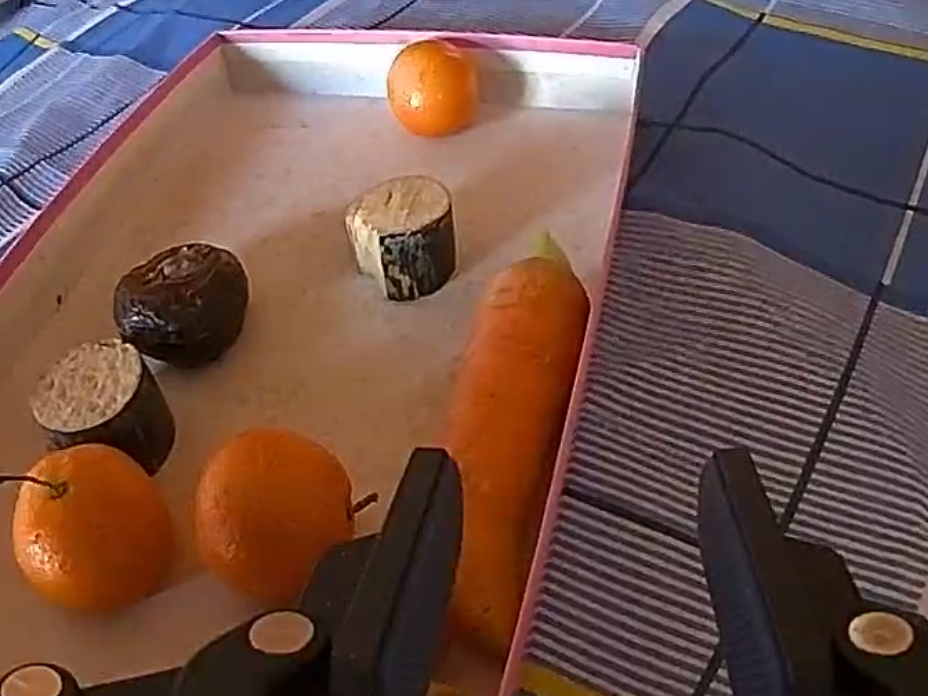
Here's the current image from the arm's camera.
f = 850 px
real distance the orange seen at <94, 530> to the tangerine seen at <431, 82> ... 20 cm
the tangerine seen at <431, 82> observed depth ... 31 cm
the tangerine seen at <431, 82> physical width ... 3 cm
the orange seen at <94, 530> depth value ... 16 cm
